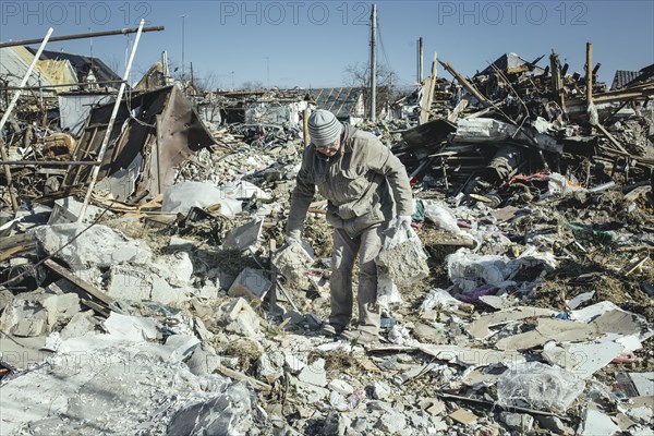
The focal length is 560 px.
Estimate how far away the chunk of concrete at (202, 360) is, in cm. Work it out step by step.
Edges: (191, 354), (214, 371)
Physical size: about 18.5 cm
Size in pixels = sqrt((214 - 191)^2 + (371 - 354)^2) = 29 px
Depth = focal length * physical size / size in pixels = 560 * 18.5 / 29 = 357.2 cm
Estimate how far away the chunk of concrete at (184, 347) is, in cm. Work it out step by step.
Edges: (195, 336), (176, 357)
Physical size: about 19.3 cm
Size in pixels = sqrt((195 - 176)^2 + (357 - 336)^2) = 28 px
Depth = focal length * physical size / size in pixels = 560 * 19.3 / 28 = 386.0 cm
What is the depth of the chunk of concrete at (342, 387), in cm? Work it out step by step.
Edges: (329, 382), (353, 392)
Physical size: about 17.3 cm
Size in pixels = sqrt((353 - 329)^2 + (392 - 382)^2) = 26 px
Depth = focal length * physical size / size in pixels = 560 * 17.3 / 26 = 372.6 cm
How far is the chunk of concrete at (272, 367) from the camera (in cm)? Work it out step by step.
Edges: (270, 352), (270, 382)
Physical size: about 20.1 cm
Size in pixels = 382 - 352 = 30 px
Depth = focal length * physical size / size in pixels = 560 * 20.1 / 30 = 375.2 cm
